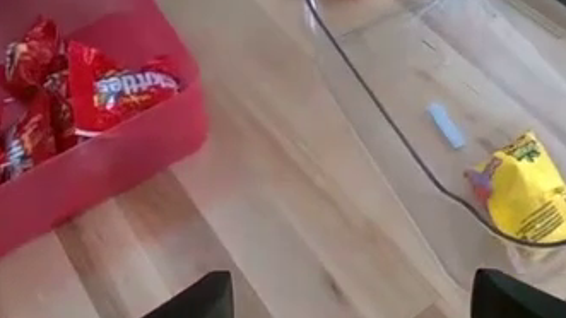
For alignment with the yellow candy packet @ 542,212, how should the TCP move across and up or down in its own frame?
0.124 m to the right, then 0.065 m down
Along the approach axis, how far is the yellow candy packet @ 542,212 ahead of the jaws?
0.201 m
